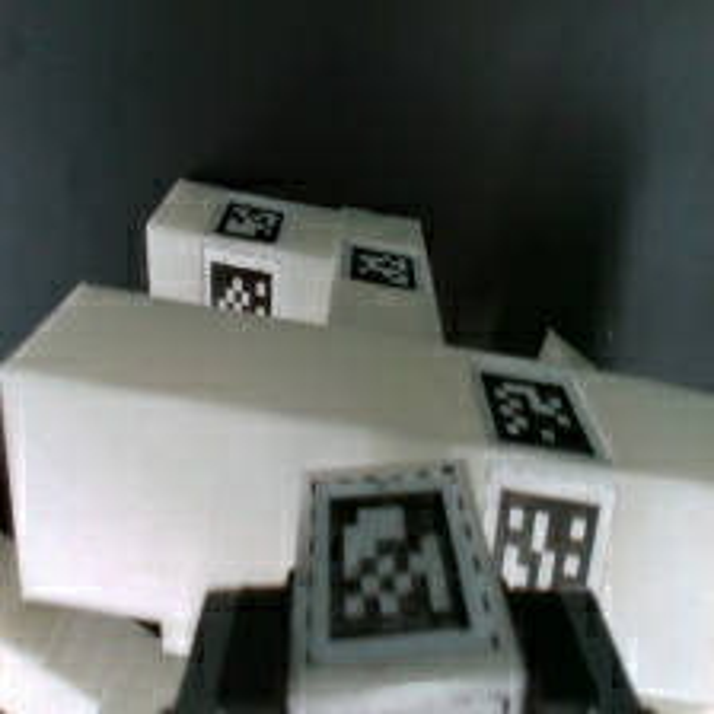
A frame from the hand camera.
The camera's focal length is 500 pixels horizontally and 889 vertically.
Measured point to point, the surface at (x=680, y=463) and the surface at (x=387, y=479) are 0.07 m apart.
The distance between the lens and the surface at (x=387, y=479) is 0.08 m.
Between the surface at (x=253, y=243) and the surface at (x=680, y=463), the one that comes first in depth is the surface at (x=680, y=463).
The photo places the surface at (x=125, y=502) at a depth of 0.10 m.
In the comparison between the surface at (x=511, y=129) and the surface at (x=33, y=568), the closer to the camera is the surface at (x=33, y=568).
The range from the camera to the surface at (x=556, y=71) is 0.18 m.
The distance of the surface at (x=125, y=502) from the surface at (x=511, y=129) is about 0.14 m.
